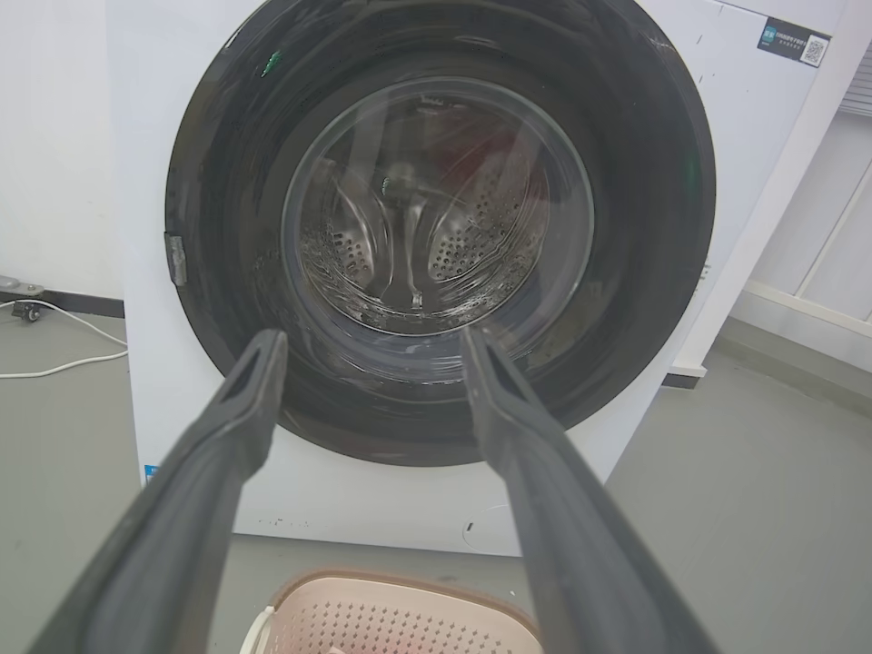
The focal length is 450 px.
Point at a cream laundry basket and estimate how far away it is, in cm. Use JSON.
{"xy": [342, 611], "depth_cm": 49.5}
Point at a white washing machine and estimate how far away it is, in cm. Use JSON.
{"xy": [415, 169], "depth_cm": 43.9}
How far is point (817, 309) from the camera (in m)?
1.461
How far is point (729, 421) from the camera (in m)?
1.134
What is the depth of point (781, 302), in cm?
152.2
